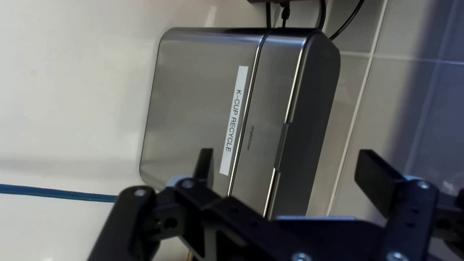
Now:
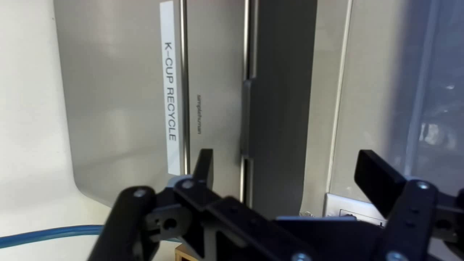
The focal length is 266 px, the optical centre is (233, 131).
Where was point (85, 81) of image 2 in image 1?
[169, 100]
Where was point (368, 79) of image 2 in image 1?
[374, 133]
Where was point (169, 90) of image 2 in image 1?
[232, 119]
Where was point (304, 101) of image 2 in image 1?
[319, 141]
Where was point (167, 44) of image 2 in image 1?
[238, 91]
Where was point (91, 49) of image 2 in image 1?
[180, 81]
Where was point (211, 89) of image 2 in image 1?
[262, 124]
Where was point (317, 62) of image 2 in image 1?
[334, 111]
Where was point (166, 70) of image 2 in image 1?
[234, 106]
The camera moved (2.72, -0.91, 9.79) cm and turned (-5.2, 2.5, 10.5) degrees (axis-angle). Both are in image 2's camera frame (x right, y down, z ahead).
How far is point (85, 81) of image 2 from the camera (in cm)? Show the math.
Match in image 1: (169, 100)
Lens distortion: small
Corrected for the turn = (169, 100) rotated by (5.2, -2.5, -10.5) degrees = (149, 88)
Disparity in x = 149 - 85 = 64 px
Pixels from centre = 149 - 233 = -84 px
Depth = (focal length * move right - pixels from centre * move ahead) / disparity = (266 * 2.72 - (-84) * 9.79) / 64 = (723.52 - (-822.36)) / 64 = 1545.88 / 64 = 24.2 cm
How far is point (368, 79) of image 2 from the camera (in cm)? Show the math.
Match in image 1: (374, 133)
Lens distortion: small
Corrected for the turn = (374, 133) rotated by (5.2, -2.5, -10.5) degrees = (356, 85)
Disparity in x = 356 - 368 = -12 px
Pixels from centre = 356 - 233 = 123 px
Depth = (focal length * move right - pixels from centre * move ahead) / disparity = (266 * 2.72 - 123 * 9.79) / (-12) = (723.52 - 1204.17) / (-12) = -480.65 / (-12) = 40.1 cm
